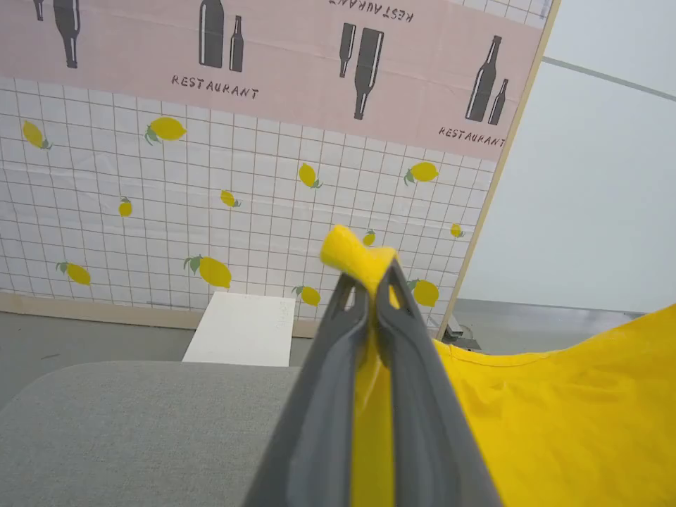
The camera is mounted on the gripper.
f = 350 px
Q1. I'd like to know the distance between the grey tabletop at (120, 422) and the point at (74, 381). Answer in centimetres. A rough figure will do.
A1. About 10 cm.

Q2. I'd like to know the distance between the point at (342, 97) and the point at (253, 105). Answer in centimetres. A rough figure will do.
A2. About 19 cm.

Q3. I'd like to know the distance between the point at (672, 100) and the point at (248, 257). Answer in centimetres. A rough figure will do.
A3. About 135 cm.

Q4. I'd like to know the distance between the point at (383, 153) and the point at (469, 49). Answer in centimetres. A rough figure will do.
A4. About 29 cm.

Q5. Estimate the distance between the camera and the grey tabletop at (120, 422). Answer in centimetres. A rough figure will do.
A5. Depth: 37 cm.

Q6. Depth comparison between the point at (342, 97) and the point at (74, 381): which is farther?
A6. The point at (342, 97) is the more distant one.

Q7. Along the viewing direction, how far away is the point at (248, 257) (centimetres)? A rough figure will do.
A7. Approximately 90 cm.

